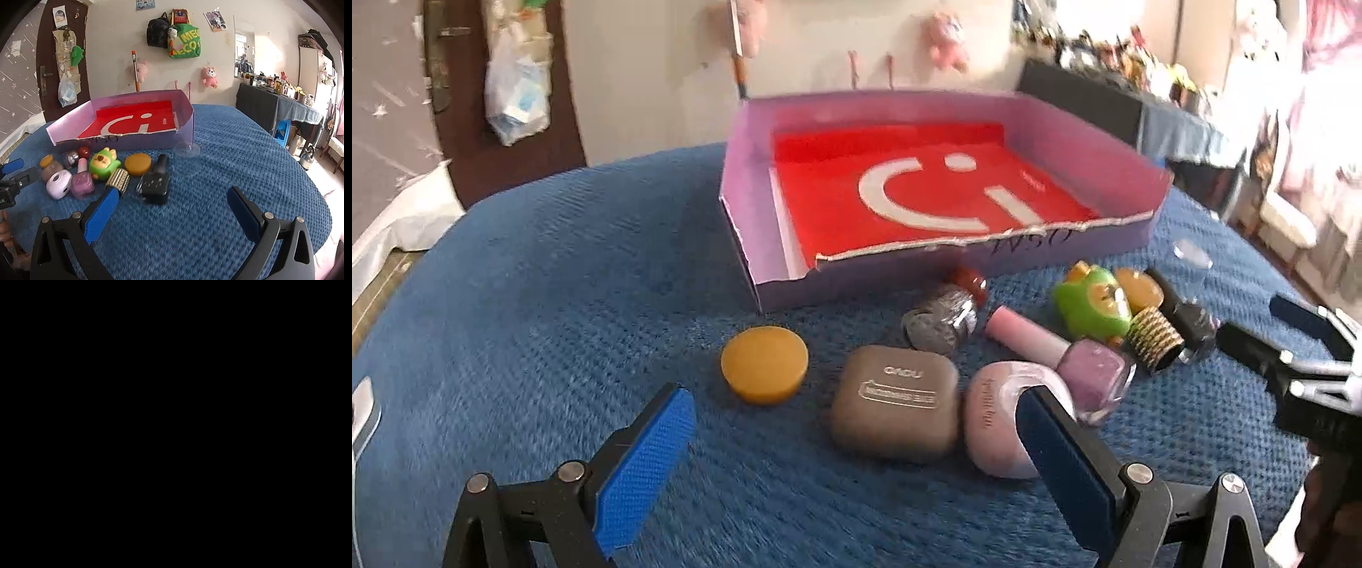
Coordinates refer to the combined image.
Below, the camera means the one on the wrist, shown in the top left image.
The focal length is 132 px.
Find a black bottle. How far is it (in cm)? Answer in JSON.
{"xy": [156, 187], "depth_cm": 13.9}
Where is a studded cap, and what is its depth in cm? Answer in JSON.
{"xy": [118, 182], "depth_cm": 14.3}
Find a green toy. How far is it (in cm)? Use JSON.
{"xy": [103, 164], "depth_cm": 15.9}
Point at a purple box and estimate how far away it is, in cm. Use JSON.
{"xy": [150, 140], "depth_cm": 21.7}
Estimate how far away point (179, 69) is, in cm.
123.0
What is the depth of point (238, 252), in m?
0.085
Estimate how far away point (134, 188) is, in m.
0.161
